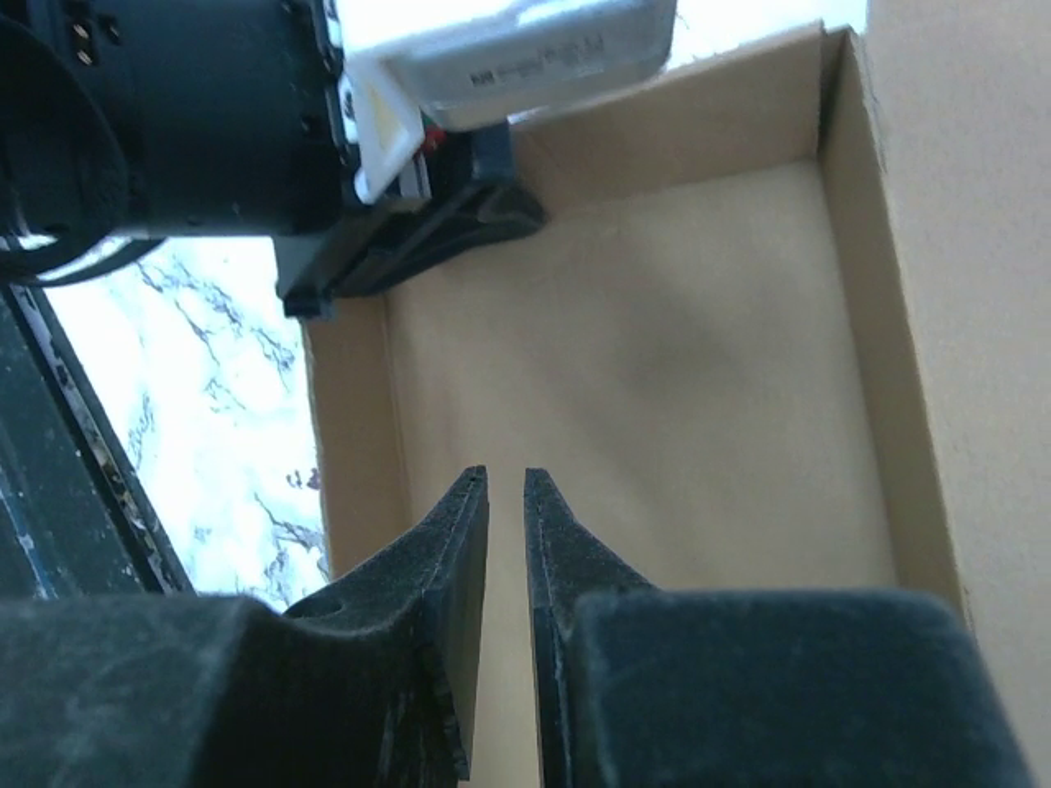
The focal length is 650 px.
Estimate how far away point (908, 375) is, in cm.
16.9
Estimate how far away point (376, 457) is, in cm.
26.3
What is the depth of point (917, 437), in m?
0.170
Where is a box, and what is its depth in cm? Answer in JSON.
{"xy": [692, 348], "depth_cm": 23.3}
